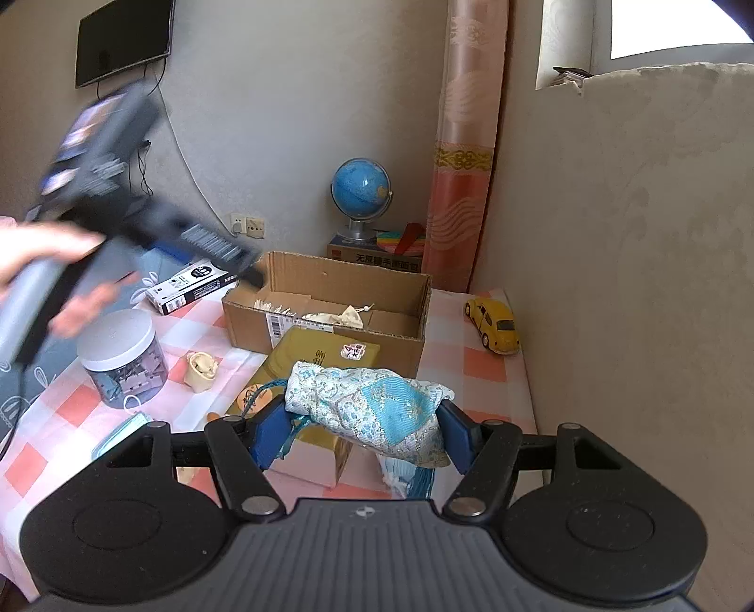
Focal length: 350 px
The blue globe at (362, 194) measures 20 cm across.
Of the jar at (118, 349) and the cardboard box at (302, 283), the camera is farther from the cardboard box.
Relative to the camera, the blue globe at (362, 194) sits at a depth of 109 cm.
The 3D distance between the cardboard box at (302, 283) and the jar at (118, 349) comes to 27 cm.
